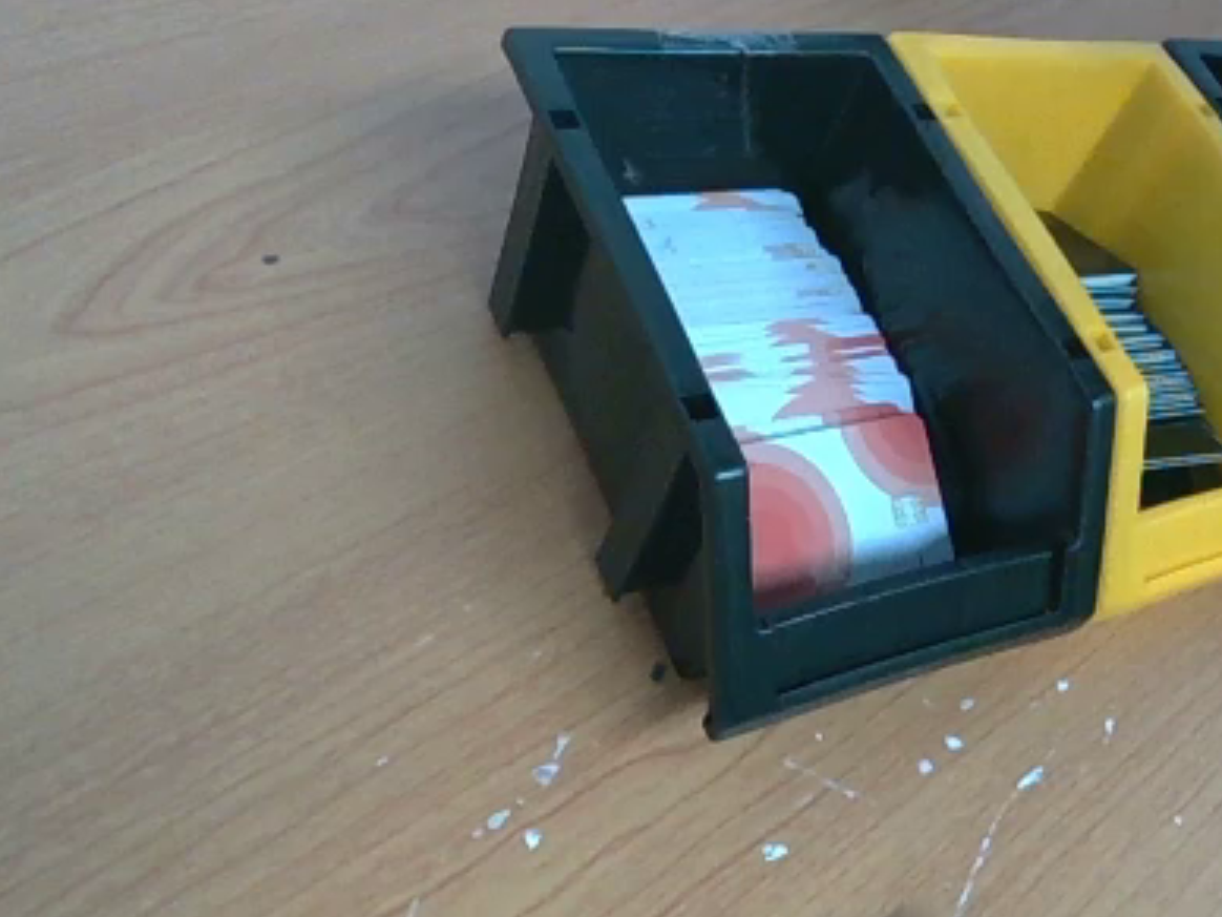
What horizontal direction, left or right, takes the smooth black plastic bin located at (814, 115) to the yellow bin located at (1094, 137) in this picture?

right

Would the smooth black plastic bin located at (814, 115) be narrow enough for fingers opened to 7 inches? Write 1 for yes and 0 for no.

1

